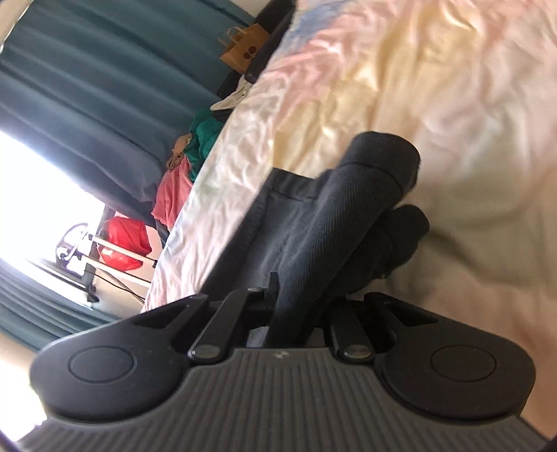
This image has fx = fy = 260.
The scene depth at the pastel bedsheet near (400, 87) is 24.2 cm.
Looking through the camera, the spot at pixel (163, 17) is about 119.5 cm away.
From the lens, the spot at pixel (479, 289) is about 11.4 cm away.
